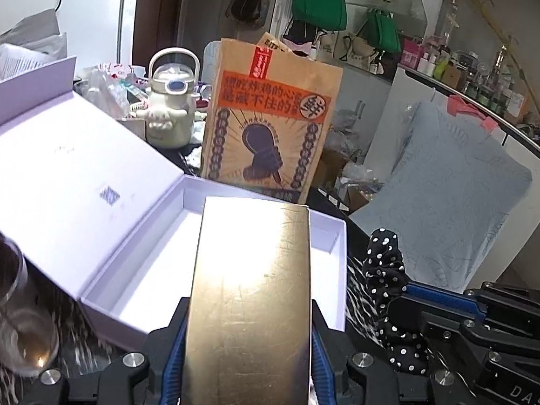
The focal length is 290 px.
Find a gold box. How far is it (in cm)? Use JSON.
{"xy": [249, 326], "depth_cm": 9.4}
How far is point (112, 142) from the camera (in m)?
0.320
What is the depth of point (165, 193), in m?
0.332
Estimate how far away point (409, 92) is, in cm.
133.5
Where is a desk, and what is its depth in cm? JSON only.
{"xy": [83, 348], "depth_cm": 22.7}
